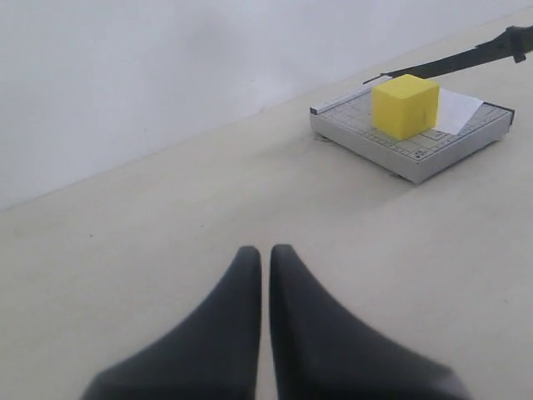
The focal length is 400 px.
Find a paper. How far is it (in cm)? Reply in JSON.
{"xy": [458, 107], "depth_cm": 58.2}
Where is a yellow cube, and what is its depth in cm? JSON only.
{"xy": [404, 100], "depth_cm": 50.6}
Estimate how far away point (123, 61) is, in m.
0.62
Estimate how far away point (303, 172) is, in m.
0.58
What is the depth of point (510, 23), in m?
0.94
